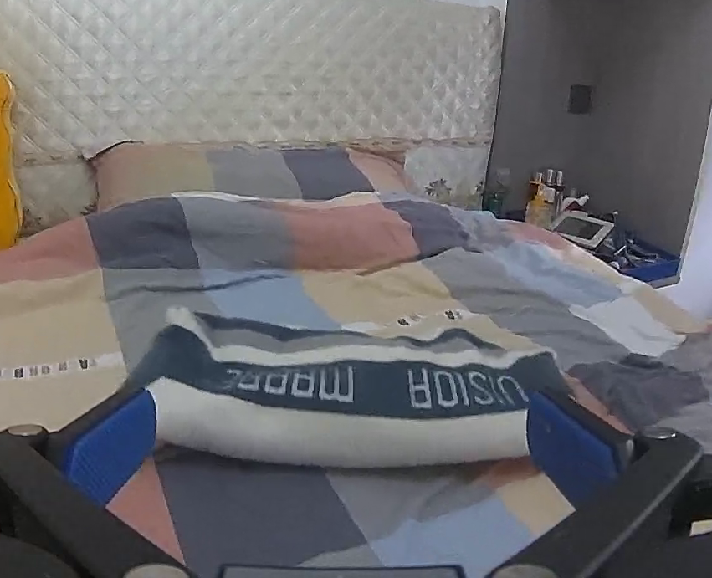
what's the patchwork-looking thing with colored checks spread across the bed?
a bed cover
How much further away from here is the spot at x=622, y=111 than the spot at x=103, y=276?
73.8 cm
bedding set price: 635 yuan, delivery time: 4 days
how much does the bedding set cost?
the bedding set costs 635 yuan.
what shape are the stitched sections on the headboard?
they're diamond shaped.
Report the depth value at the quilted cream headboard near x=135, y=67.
119.3 cm
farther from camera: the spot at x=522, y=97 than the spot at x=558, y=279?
yes
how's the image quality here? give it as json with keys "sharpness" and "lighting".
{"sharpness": "a bit soft", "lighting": "fairly even indoor light"}
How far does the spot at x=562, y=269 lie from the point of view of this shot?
115.8 cm
